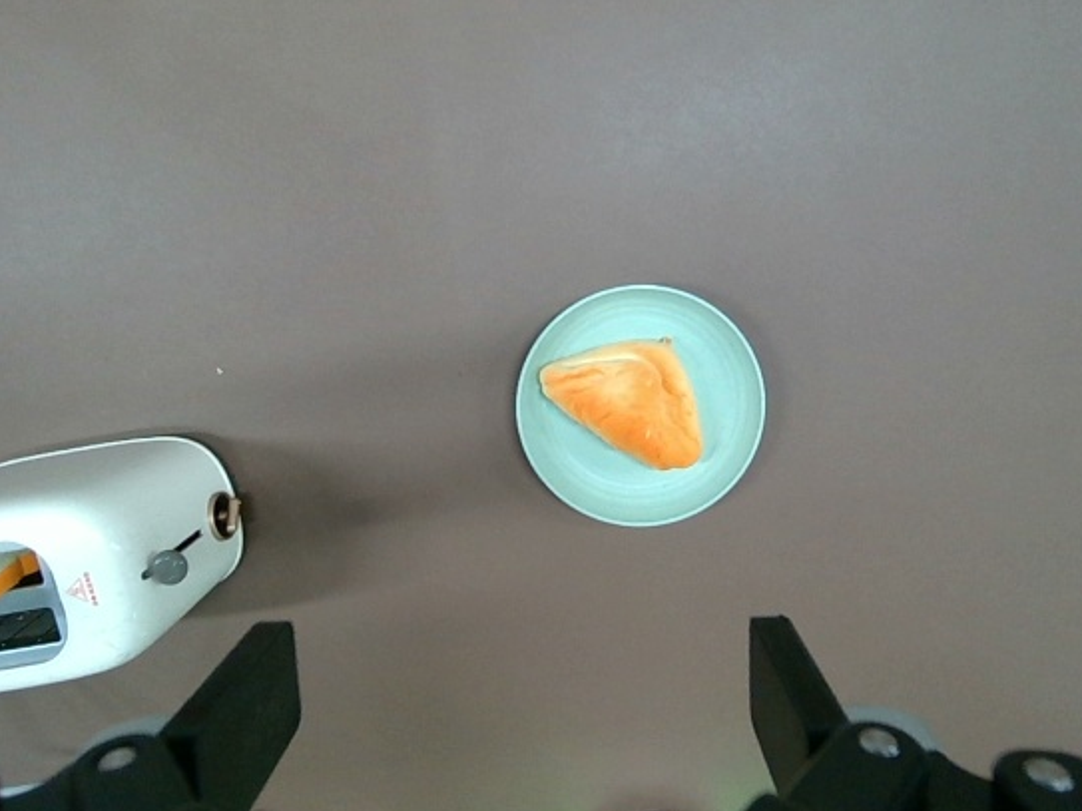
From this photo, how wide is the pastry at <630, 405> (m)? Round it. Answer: About 0.10 m across.
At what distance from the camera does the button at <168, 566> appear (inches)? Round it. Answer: About 20 in.
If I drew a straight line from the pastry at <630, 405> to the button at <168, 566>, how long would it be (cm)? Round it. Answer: About 34 cm, straight-line.
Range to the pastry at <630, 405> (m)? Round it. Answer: About 0.59 m from the camera.
